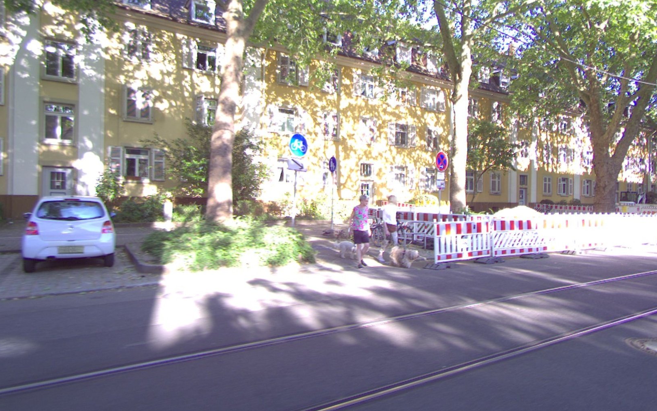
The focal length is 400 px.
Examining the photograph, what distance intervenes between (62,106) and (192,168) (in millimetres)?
7237

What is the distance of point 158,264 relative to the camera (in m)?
7.86

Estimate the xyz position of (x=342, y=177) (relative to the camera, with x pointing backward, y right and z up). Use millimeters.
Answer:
(-26081, 918, 1771)

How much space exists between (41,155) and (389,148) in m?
20.2

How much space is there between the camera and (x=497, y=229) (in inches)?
417

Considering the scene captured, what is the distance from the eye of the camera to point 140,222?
16.6 m

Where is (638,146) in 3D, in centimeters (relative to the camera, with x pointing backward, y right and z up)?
(-4914, 3760, 683)

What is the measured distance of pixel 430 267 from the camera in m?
8.85

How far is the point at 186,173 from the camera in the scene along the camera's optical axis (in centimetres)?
1811

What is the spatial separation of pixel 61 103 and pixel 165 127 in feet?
15.7

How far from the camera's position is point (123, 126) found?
769 inches

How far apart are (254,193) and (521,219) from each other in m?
15.1

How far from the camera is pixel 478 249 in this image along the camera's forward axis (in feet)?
33.7

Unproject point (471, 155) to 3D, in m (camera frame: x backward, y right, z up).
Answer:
(-27.75, 9.88, 3.33)

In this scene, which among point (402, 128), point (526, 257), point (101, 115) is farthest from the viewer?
point (402, 128)

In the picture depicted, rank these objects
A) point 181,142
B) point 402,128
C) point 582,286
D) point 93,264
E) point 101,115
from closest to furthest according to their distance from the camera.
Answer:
point 582,286
point 93,264
point 101,115
point 181,142
point 402,128

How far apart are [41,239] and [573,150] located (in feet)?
150

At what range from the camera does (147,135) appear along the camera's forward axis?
17342mm

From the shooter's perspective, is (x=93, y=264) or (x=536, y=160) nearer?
(x=93, y=264)

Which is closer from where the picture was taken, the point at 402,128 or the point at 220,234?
the point at 220,234

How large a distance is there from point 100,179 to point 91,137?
1.94m

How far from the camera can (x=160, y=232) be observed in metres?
9.30

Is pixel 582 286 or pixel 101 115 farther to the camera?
pixel 101 115
